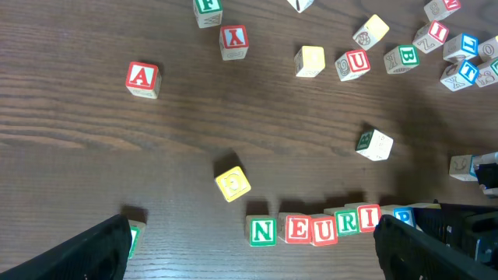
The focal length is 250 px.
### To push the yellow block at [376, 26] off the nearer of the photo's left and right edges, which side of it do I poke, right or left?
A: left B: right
A

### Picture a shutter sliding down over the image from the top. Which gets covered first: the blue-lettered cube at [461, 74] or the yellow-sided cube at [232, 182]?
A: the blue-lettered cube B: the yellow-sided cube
A

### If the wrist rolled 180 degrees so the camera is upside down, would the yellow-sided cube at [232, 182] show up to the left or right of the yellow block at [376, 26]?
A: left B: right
B

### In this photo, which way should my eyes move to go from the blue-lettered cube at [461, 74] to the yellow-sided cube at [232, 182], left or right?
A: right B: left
B

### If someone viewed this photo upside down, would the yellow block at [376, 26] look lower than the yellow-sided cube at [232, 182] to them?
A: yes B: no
A

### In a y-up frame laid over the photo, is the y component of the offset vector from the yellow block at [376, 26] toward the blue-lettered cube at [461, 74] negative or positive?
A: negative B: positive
A

